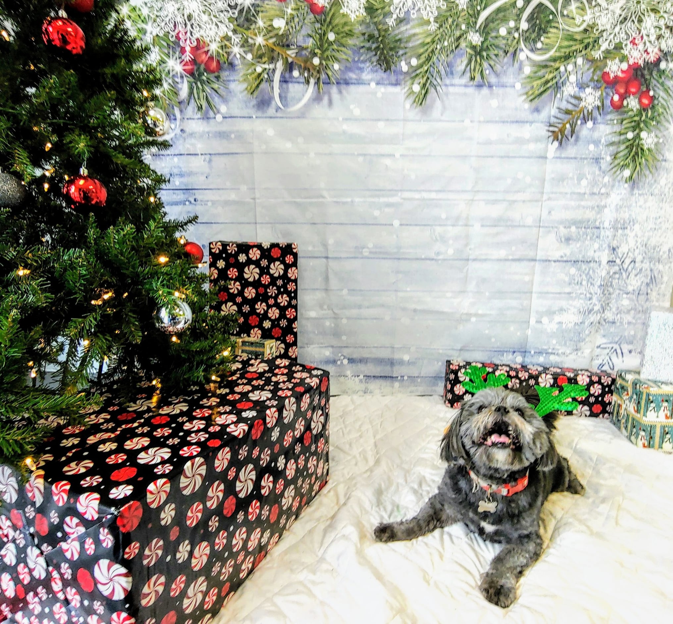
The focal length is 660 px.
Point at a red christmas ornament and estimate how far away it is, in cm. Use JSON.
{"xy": [63, 34], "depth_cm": 123.0}
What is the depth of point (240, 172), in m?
2.08
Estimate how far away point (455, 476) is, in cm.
150.8
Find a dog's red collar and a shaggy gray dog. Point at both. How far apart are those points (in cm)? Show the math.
Dog's red collar: at (503, 487), depth ≈ 143.8 cm
Shaggy gray dog: at (495, 485), depth ≈ 144.3 cm
Gap in the image plane ≈ 1.7 cm
Depth gap = 144.3 − 143.8 = 0.5 cm
Straight-line distance = √(gap in the image plane² + depth gap²) = √(1.7² + 0.5²) = 1.8 cm
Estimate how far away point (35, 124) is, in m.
1.21
